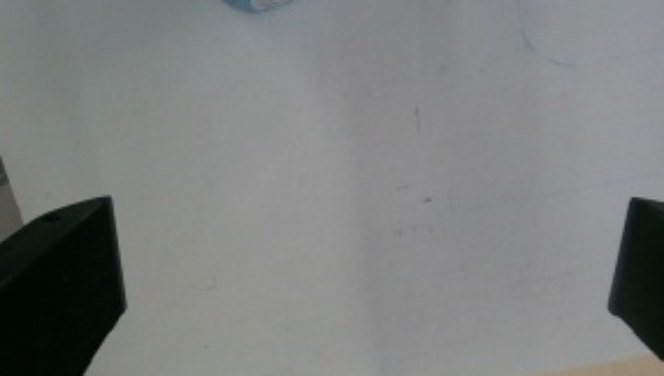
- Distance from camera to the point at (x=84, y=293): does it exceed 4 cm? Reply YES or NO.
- YES
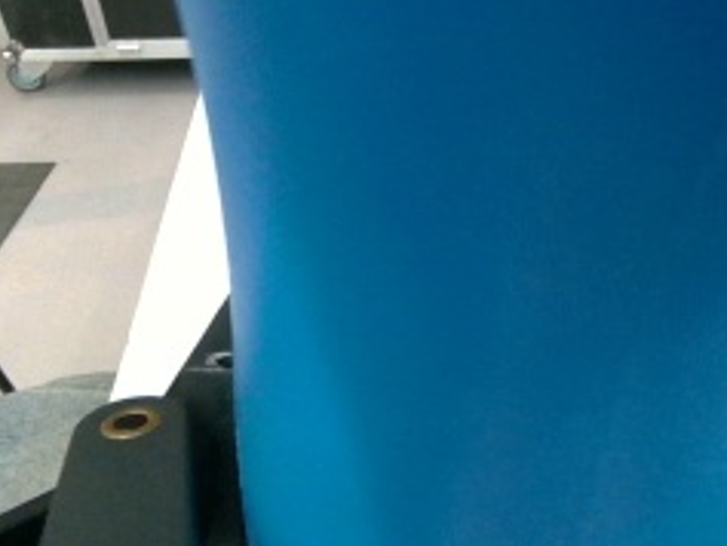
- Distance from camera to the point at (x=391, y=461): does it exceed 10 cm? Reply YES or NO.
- NO
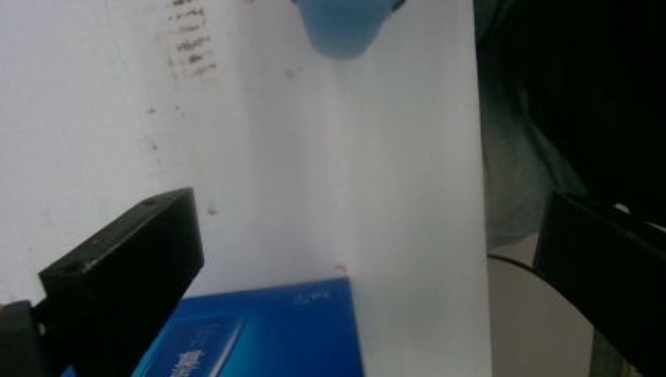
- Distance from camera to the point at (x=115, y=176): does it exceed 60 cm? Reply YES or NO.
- NO
